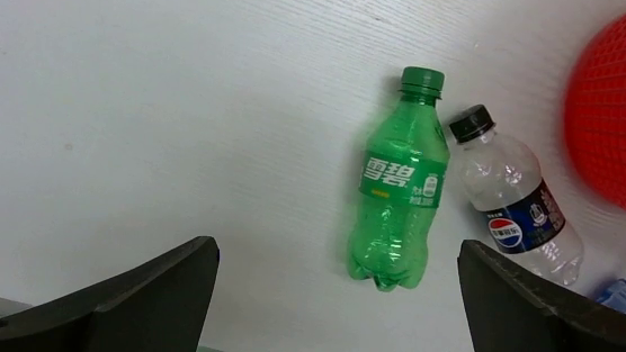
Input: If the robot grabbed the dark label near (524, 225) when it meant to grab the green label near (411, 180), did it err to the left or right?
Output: Right
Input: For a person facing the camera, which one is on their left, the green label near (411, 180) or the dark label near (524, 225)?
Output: The dark label
